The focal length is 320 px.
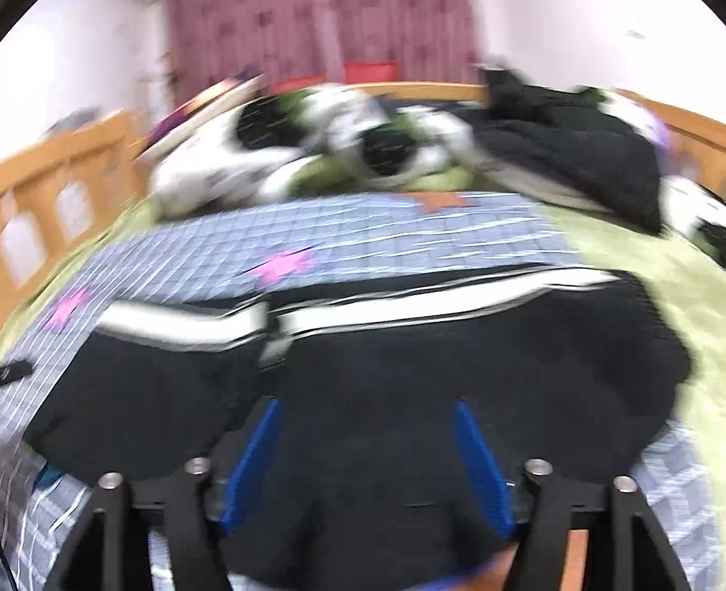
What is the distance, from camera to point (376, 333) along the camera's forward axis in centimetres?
26.5

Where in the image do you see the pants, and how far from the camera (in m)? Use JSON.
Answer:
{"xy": [466, 356], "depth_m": 0.236}

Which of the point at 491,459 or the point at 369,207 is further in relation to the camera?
the point at 369,207

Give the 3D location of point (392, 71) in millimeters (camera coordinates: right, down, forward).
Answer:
(193, -1536, 1803)

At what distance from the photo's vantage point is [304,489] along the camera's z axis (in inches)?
6.44

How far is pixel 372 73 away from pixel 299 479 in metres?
2.275

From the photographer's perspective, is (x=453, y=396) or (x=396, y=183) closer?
(x=453, y=396)

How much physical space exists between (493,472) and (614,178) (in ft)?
2.242

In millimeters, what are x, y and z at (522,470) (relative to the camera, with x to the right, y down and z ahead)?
(42, 45, 68)

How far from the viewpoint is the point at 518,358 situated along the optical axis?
0.223 meters

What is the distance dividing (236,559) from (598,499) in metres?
0.180

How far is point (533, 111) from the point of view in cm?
59.2

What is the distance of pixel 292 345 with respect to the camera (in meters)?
0.261

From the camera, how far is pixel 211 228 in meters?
0.565

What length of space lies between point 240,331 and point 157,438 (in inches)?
4.90

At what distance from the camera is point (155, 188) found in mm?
628

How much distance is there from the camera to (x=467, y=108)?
0.782 metres

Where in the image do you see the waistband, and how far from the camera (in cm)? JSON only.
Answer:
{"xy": [404, 309], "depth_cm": 28.6}

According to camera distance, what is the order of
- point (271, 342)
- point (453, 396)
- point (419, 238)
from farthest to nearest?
point (419, 238) → point (271, 342) → point (453, 396)
